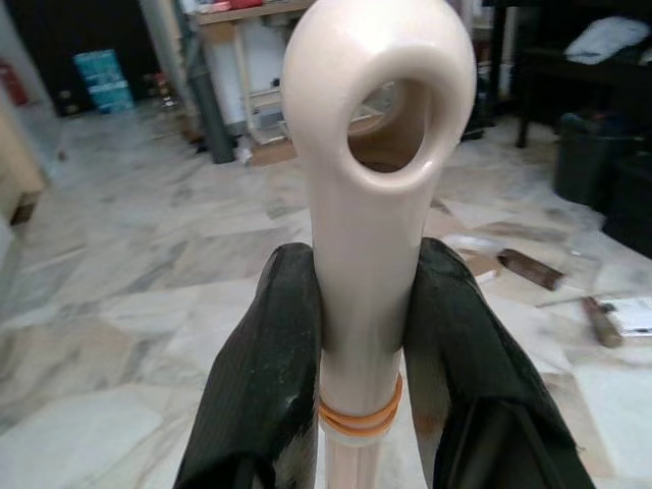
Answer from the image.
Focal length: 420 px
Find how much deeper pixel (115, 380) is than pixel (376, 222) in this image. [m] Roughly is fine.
about 0.99 meters

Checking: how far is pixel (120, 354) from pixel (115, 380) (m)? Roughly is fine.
about 0.10 meters

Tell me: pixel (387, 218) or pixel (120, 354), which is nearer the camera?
pixel (387, 218)

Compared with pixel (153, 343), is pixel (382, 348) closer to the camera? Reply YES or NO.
YES

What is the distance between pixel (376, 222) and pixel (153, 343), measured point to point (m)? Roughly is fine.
about 1.23 meters

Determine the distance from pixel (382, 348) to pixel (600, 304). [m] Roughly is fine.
about 1.20 meters

